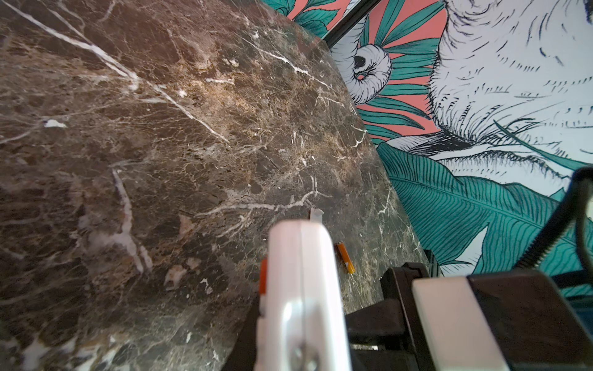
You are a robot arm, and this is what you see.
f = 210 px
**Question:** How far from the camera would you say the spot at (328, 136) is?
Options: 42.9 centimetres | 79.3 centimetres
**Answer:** 42.9 centimetres

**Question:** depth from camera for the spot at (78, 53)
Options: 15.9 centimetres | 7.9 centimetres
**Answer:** 15.9 centimetres

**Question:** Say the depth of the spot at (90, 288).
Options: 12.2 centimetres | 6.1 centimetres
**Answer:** 12.2 centimetres

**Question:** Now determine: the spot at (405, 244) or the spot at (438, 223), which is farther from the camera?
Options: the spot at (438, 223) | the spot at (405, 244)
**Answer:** the spot at (438, 223)

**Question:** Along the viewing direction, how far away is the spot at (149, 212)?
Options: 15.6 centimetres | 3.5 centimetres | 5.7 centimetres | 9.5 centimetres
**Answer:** 15.6 centimetres

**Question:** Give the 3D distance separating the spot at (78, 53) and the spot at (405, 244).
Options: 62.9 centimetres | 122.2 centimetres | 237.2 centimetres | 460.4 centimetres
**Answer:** 62.9 centimetres

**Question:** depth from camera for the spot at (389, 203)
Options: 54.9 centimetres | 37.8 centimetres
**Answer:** 54.9 centimetres

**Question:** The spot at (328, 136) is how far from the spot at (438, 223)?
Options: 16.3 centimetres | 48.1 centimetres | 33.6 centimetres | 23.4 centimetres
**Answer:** 48.1 centimetres

